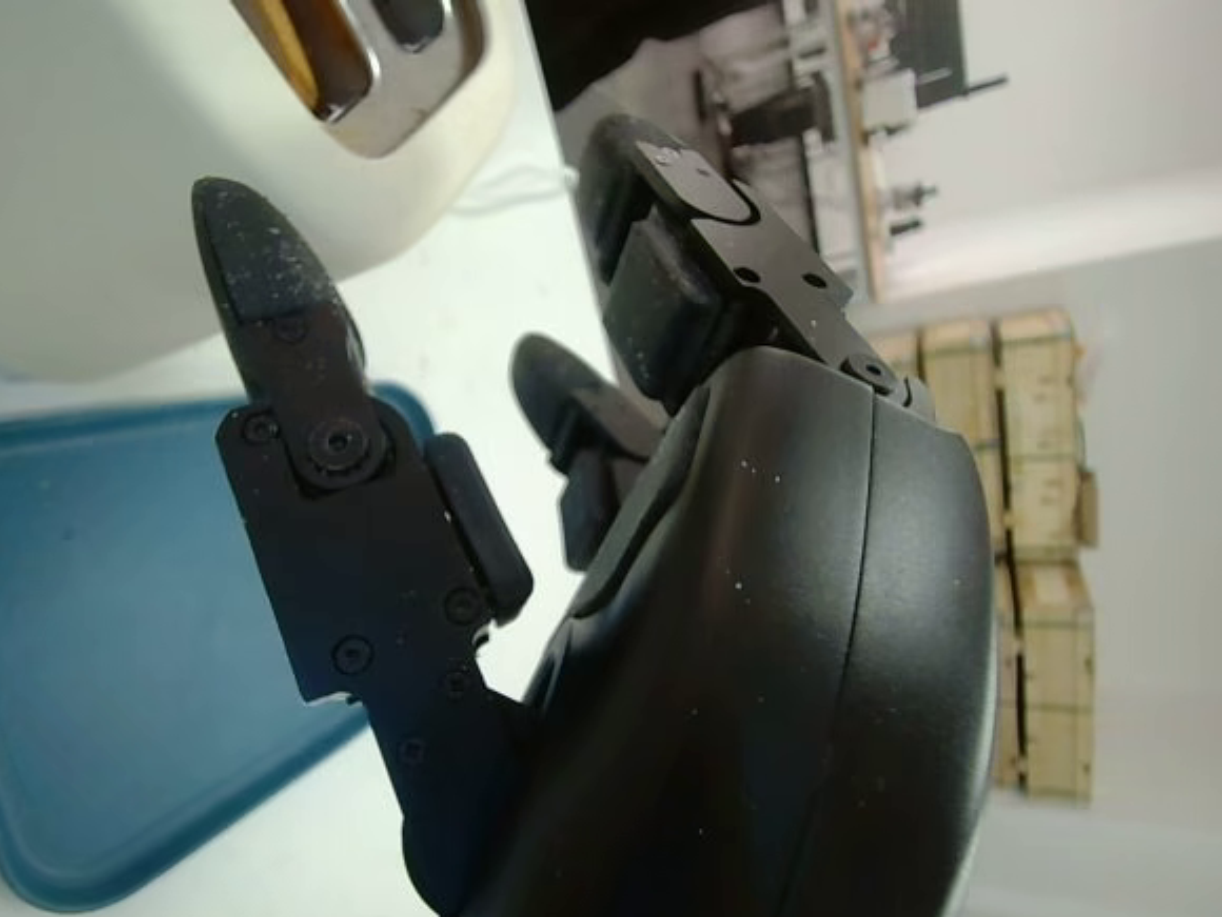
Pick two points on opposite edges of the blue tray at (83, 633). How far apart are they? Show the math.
Physical size ≈ 15.2 cm
Edge pixels: (33, 418), (201, 844)
Size in the image = sqrt((201 - 33)^2 + (844 - 418)^2) = 458 px
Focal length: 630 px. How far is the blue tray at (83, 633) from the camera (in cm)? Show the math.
Depth = focal length * physical size / size in the image = 630 * 15.2 / 458 = 20.9 cm
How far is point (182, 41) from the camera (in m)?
0.09
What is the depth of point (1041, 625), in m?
2.66
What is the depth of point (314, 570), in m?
0.07
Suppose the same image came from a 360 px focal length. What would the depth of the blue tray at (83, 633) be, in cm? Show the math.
Depth = focal length * physical size / size in the image = 360 * 15.2 / 458 = 11.9 cm
